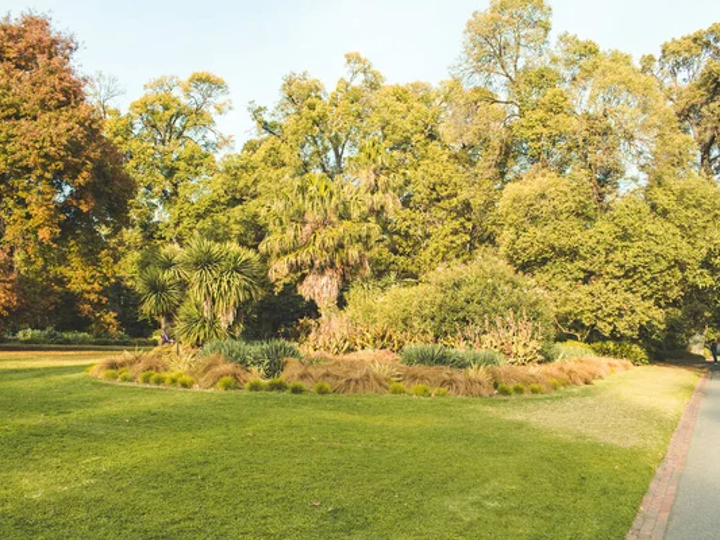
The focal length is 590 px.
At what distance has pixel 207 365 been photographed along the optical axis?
13.3 metres

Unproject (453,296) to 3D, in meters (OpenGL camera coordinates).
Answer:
(3.00, -0.85, -19.08)

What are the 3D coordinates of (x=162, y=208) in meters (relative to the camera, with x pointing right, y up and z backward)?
(-12.01, 3.74, -36.02)

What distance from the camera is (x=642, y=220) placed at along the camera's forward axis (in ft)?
83.0

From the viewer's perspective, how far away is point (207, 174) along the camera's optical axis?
36.2 meters

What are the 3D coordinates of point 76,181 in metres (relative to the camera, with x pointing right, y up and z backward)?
(-10.94, 3.41, -22.82)

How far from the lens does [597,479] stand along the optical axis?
20.8 feet

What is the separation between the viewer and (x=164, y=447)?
6927mm

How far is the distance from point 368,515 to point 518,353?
13.0 metres

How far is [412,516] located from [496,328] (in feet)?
45.5

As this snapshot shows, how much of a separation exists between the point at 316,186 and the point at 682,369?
18.1 meters

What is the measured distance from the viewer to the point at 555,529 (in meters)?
4.78

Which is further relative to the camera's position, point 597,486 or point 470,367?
point 470,367

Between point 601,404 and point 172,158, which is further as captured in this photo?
point 172,158

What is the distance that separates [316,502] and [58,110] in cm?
2238

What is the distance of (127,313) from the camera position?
122 feet

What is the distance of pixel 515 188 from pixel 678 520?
23.9 metres

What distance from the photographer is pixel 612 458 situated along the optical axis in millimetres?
7398

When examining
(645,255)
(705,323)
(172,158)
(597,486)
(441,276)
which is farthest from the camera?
(172,158)

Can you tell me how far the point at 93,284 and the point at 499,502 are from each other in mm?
23517

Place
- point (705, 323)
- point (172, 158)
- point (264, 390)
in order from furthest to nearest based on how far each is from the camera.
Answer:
point (172, 158)
point (705, 323)
point (264, 390)

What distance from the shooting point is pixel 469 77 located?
35.7 meters

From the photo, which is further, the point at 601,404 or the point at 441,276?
the point at 441,276
